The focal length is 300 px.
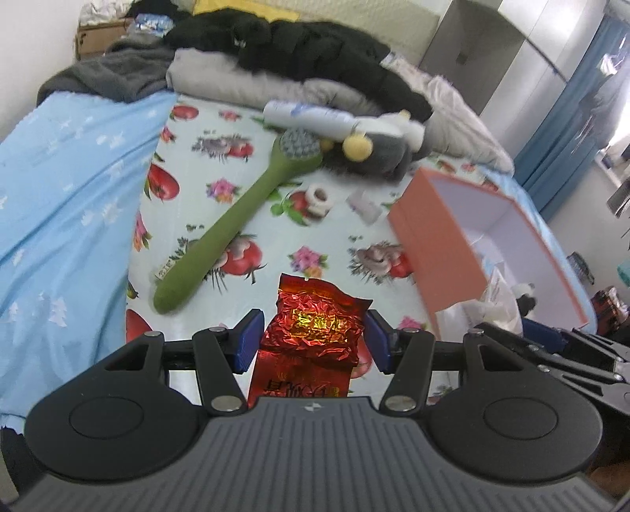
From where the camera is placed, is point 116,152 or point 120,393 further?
point 116,152

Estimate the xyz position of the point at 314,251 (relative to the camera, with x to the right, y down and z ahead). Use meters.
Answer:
(0.000, 0.004, 0.439)

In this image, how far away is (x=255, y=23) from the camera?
2.014ft

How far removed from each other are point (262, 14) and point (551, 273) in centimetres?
188.3

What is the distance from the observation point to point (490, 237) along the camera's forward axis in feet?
2.074

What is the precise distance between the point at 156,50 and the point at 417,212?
922 millimetres

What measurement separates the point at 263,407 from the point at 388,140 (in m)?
0.573

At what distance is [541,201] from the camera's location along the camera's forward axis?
76.90 inches

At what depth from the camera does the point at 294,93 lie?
27.04 inches

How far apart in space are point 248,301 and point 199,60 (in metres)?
0.704

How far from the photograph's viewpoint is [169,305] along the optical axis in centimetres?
29.4

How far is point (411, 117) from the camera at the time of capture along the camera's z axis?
717 millimetres

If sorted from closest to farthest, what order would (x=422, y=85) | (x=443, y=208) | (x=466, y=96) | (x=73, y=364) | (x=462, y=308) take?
(x=462, y=308), (x=73, y=364), (x=443, y=208), (x=422, y=85), (x=466, y=96)

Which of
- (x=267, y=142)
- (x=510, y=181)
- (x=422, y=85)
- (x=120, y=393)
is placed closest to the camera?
(x=120, y=393)

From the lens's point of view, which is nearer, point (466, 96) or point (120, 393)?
point (120, 393)

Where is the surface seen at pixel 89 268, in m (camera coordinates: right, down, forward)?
(-0.278, 0.024, 0.286)

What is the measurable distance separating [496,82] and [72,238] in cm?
240.5

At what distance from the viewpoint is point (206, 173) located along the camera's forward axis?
472 millimetres

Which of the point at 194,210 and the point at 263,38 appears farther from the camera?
the point at 263,38

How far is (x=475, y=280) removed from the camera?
13.54 inches

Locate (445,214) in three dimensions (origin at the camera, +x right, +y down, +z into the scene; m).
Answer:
(0.196, -0.051, 0.411)

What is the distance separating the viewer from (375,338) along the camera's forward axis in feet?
0.389

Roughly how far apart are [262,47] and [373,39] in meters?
0.511
